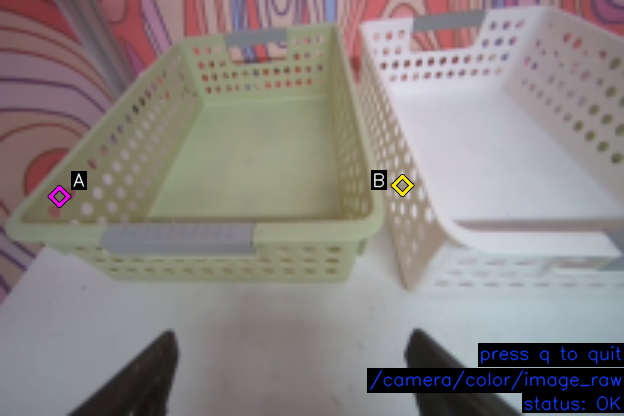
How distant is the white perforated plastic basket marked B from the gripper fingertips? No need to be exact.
120mm
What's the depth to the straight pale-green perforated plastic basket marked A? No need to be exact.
157mm
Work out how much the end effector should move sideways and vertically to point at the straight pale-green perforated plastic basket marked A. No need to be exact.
left 151mm, then up 25mm
